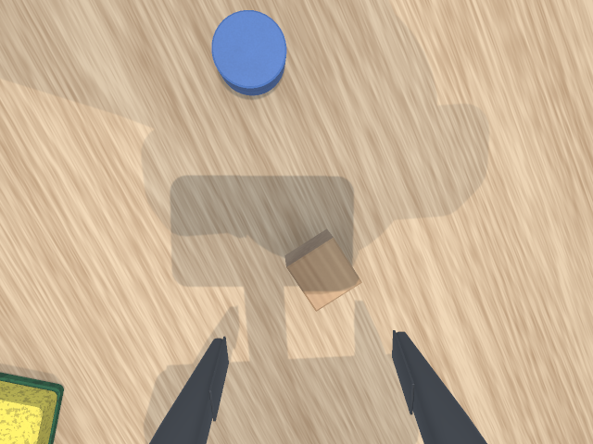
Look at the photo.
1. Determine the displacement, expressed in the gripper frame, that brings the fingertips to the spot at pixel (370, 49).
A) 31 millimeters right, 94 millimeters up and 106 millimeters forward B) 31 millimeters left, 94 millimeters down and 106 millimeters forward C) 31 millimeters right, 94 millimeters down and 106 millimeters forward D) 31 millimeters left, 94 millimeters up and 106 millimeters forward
A
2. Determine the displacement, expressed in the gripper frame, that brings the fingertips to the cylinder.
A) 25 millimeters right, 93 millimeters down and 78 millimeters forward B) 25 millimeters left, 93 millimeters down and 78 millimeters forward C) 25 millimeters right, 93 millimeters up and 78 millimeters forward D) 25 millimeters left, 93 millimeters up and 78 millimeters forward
D
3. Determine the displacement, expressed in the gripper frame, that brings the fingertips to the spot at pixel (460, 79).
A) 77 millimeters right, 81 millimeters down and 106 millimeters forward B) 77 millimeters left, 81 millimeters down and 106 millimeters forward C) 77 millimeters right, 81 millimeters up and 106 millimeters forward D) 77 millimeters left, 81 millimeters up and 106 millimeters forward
C
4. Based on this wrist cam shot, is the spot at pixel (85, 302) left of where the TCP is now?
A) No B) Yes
B
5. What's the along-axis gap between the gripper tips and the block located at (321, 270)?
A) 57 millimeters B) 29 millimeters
A
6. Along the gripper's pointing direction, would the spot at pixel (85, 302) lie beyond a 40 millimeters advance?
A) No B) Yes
B
